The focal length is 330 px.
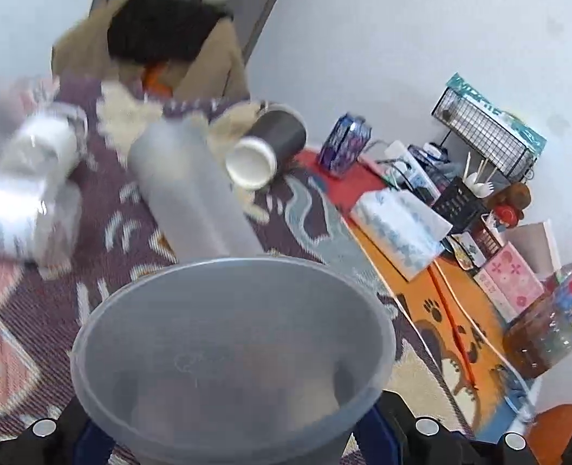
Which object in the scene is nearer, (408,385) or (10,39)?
(408,385)

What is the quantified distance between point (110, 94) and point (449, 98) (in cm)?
75.3

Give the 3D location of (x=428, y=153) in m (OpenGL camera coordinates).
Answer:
(0.372, 0.210, -0.796)

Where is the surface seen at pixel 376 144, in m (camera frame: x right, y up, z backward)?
(0.251, 0.242, -0.874)

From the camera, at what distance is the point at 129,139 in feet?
1.26

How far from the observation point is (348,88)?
1.20 metres

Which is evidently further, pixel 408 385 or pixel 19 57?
pixel 19 57

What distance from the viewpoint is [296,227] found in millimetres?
413

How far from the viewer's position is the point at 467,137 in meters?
0.70

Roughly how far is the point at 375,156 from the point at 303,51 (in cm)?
83.9

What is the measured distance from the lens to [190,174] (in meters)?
0.27

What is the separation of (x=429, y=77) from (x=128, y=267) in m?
1.05

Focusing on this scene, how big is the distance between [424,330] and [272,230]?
241 mm

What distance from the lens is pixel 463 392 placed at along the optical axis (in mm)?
357

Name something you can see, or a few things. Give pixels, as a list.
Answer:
- frosted cup (234, 362)

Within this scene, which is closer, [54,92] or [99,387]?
[99,387]

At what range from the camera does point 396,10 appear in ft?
3.22

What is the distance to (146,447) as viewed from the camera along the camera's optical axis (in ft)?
0.17
